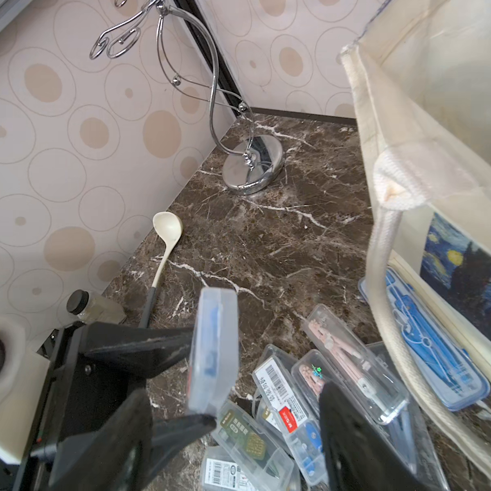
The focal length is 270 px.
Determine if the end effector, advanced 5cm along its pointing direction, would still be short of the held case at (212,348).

No

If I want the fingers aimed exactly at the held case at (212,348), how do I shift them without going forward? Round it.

Translate 1cm left and 0cm up.

